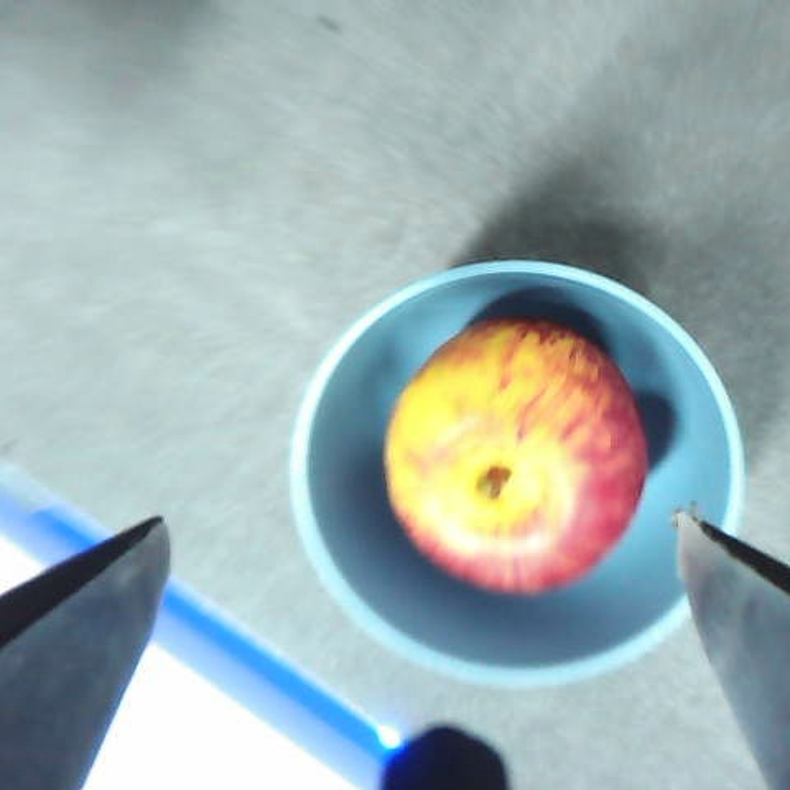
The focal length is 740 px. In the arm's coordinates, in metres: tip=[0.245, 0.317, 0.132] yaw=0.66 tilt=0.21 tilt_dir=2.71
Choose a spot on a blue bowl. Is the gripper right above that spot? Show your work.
Blue bowl: at (334, 506)
Going straight down, the gripper lands at: (455, 449)
Offset right in the picture ≈ -0.036 m
Offset up in the picture ≈ -0.024 m
Picture right, in the arm's axes = (cos(yaw), sin(yaw)) = (cos(0.66), sin(0.66)) = (0.790, 0.613)
Picture up, in the arm's axes = (-sin(yaw), cos(yaw)) = (-0.613, 0.790)
Move = offset right × picture right + offset up × picture up = -0.036 × (0.790, 0.613) + (-0.024) × (-0.613, 0.790) = (-0.014, -0.041) m
Goal = tip + move = (0.245, 0.317) + (-0.014, -0.041) = (0.231, 0.276) m
Distance to move = √((-0.014)² + (-0.041)²) = 0.043 m
Lined up (within 0.02 m)? 0.043 ≥ 0.02, so no
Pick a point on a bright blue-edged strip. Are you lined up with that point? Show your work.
Bright blue-edged strip: at (241, 655)
Going straight down, the gripper lands at: (455, 449)
Offset right in the picture ≈ -0.086 m
Offset up in the picture ≈ -0.106 m
Picture right, in the arm's axes = (cos(yaw), sin(yaw)) = (cos(0.66), sin(0.66)) = (0.790, 0.613)
Picture up, in the arm's axes = (-sin(yaw), cos(yaw)) = (-0.613, 0.790)
Move = offset right × picture right + offset up × picture up = -0.086 × (0.790, 0.613) + (-0.106) × (-0.613, 0.790) = (-0.003, -0.136) m
Goal = tip + move = (0.245, 0.317) + (-0.003, -0.136) = (0.242, 0.181) m
Distance to move = √((-0.003)² + (-0.136)²) = 0.136 m
Lined up (within 0.02 m)? 0.136 ≥ 0.02, so no
